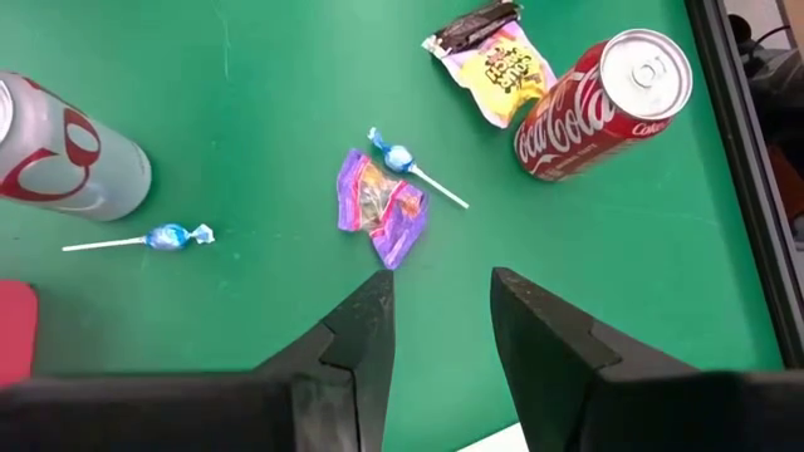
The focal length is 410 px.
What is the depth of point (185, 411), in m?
0.035
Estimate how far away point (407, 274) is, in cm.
31.7
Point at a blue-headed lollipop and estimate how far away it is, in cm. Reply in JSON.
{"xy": [401, 160], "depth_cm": 31.5}
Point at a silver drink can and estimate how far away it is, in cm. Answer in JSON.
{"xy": [63, 150], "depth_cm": 21.5}
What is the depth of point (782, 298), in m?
0.334
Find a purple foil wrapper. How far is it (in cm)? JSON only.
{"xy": [381, 206], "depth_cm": 31.1}
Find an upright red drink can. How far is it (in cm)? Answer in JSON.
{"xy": [603, 106], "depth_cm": 22.5}
